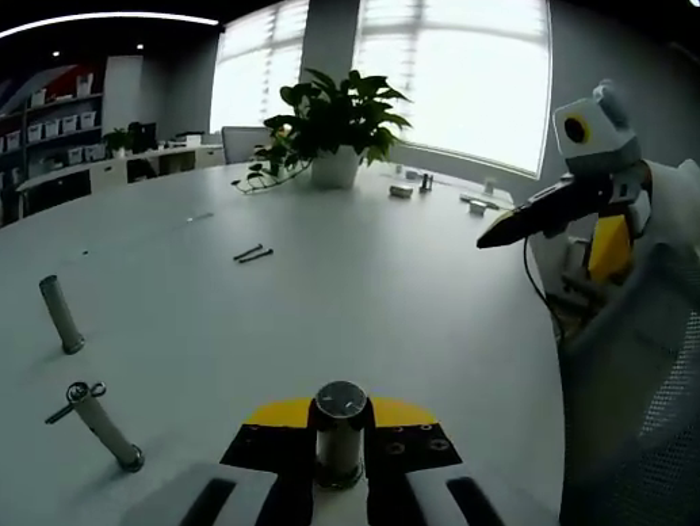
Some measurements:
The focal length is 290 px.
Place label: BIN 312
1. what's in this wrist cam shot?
A robot gripper is at a pale table with metal pins and a potted plant on it, with a second robot arm on the right and shelves in the background.
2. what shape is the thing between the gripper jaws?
It's a cylinder with a round, flat top.
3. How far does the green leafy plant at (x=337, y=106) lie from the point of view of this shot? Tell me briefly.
The green leafy plant at (x=337, y=106) sits 72.4 cm from the camera.
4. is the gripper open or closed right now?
It's closed around an upright metal pin.
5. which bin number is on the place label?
Bin 312
